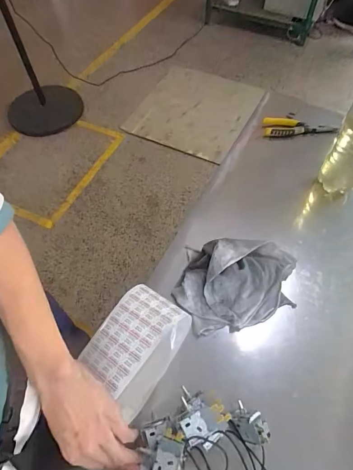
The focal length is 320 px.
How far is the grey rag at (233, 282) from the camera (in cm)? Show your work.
Edges: (176, 304), (296, 304)
Actual size parallel to the image plane ≈ 21.2 cm
Size in the image = 296 - 176 = 120 px
Depth = focal length · actual size / size in the image = 320 · 21.2 / 120 = 56.5 cm
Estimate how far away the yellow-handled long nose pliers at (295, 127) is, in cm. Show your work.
Edges: (262, 127), (338, 127)
Actual size parallel to the image plane ≈ 19.6 cm
Size in the image = 338 - 262 = 76 px
Depth = focal length · actual size / size in the image = 320 · 19.6 / 76 = 82.5 cm
